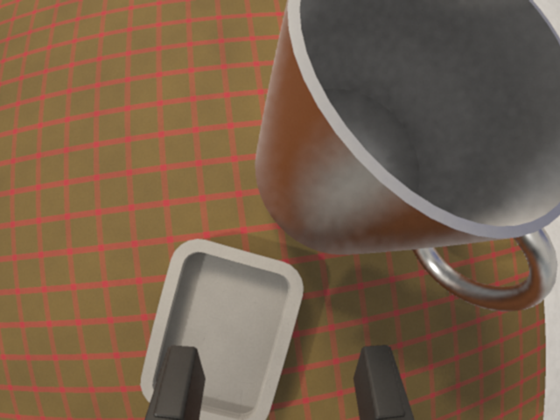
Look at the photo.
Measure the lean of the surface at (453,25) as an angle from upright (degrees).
0 degrees
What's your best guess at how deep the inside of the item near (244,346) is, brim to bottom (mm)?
8 mm
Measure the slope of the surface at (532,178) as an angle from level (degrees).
90 degrees
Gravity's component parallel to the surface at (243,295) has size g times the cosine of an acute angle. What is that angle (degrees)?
90 degrees
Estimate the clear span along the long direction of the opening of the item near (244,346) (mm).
73 mm
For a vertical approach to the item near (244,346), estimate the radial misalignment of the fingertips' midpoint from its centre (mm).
21 mm
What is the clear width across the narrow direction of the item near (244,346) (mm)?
51 mm
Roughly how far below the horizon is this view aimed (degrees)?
78 degrees
